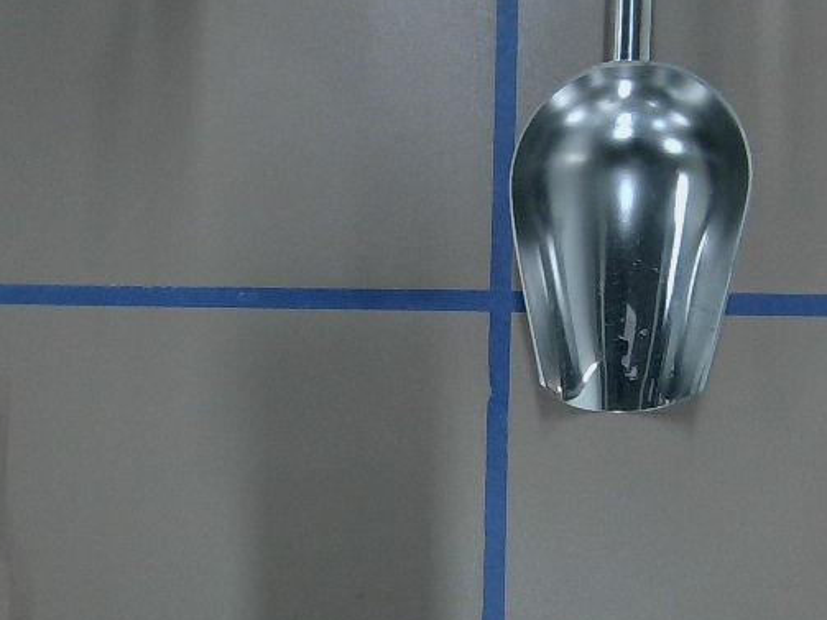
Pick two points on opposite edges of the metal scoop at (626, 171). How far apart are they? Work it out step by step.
Physical size ≈ 9.5 cm
Opposite edges: (512, 171), (750, 171)
Size in pixels = 750 - 512 = 238 px
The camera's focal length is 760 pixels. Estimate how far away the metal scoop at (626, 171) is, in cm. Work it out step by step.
Depth = focal length · physical size / size in pixels = 760 · 9.5 / 238 = 30.3 cm
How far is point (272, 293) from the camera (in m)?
0.361
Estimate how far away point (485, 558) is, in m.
0.348
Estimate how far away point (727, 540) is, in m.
0.338
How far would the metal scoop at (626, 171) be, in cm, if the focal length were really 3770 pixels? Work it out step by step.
Depth = focal length · physical size / size in pixels = 3770 · 9.5 / 238 = 150.5 cm
